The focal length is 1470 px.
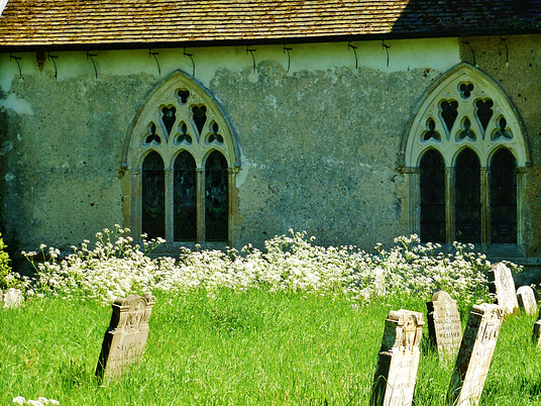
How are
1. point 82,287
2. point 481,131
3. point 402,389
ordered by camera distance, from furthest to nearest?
point 481,131, point 82,287, point 402,389

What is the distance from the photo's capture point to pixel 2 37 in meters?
27.0

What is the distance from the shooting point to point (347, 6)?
26.2 metres

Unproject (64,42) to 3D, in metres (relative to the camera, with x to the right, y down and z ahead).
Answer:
(-3.71, -2.88, 26.54)

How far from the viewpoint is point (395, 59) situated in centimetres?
2521

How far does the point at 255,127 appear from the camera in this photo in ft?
85.3

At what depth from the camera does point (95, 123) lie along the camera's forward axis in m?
27.0

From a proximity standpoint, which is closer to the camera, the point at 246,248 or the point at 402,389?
the point at 402,389

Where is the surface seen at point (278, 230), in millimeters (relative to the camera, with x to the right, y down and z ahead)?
(132, 484, 25688)

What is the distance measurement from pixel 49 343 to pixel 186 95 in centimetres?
1387

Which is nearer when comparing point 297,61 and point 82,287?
point 82,287

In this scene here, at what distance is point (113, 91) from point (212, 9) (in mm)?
2367

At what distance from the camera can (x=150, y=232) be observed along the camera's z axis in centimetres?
2710

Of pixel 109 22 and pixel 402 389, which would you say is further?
pixel 109 22

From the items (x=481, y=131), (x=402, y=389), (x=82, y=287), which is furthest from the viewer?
(x=481, y=131)

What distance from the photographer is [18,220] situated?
2718 cm

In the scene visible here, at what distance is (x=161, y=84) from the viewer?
26.7m

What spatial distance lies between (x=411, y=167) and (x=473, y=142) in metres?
1.14

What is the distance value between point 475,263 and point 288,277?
471 cm

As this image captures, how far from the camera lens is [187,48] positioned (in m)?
26.5

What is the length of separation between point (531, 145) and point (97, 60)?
8.22 metres

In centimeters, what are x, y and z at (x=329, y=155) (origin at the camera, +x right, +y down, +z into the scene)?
(102, -83, 2546)

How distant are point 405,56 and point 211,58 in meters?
3.62
